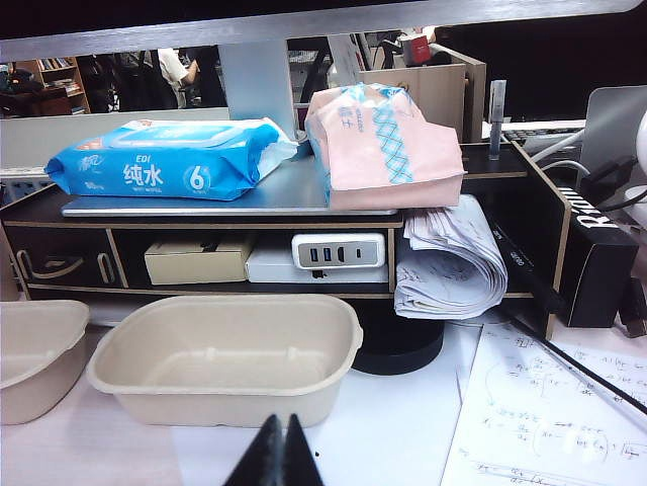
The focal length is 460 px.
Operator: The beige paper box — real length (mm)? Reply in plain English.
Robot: Maybe 182 millimeters.
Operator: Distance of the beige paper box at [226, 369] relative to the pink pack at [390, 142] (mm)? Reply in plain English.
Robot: Roughly 224 millimeters.
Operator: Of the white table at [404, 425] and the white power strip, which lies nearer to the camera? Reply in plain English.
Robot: Going with the white table.
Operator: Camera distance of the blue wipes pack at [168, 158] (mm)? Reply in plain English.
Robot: I'd say 394 millimeters.
